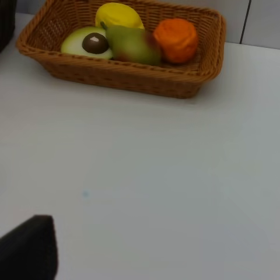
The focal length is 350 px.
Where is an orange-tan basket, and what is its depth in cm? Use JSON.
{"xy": [117, 76], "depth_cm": 51.4}
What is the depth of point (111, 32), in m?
0.54
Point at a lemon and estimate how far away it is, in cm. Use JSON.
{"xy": [119, 14], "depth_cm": 56.1}
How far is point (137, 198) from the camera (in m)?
0.43
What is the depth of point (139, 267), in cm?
37.0
